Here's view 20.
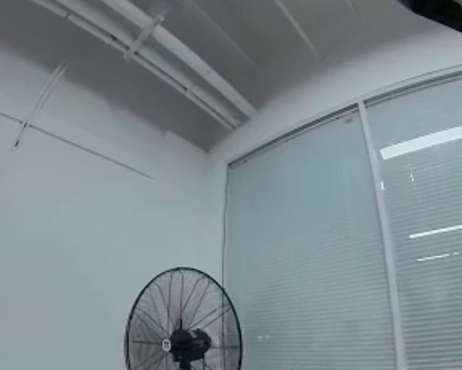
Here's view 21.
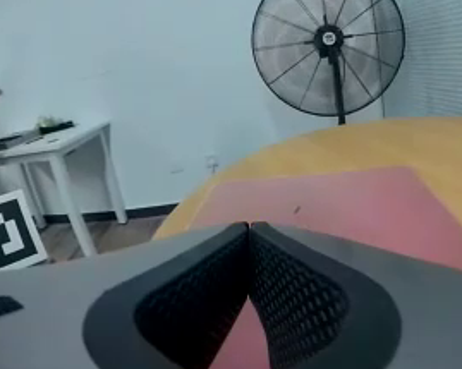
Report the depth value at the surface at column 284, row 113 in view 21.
1576 millimeters.

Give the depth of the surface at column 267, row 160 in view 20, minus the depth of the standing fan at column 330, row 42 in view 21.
681 millimeters.

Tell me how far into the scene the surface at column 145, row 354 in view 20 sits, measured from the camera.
957 millimeters.

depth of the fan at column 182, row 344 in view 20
1018 millimeters.

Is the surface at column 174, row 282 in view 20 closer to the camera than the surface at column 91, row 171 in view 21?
Yes.

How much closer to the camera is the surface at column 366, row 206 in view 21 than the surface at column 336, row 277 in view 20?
605 millimeters.

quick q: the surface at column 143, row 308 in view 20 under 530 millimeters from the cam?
No.

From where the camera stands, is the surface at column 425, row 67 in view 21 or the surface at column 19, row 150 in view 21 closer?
The surface at column 425, row 67 in view 21.

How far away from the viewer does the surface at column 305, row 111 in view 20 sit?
1656 millimeters.

